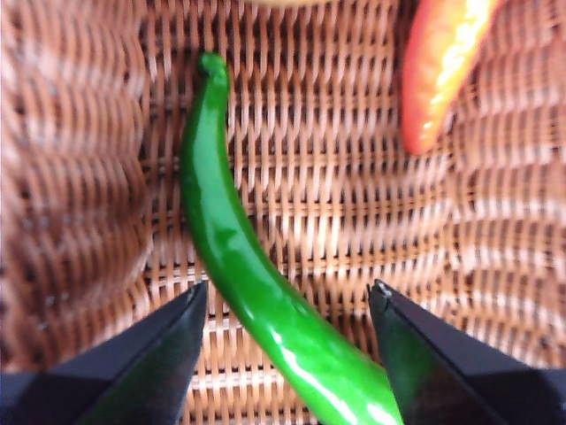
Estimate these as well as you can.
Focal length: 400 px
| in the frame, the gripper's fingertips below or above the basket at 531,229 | below |
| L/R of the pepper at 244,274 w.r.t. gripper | left |
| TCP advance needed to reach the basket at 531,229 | 4.2 centimeters |
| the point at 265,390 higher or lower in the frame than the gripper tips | lower |
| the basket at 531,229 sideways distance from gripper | right 9.5 centimeters |
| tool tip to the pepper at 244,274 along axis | 1.6 centimeters |
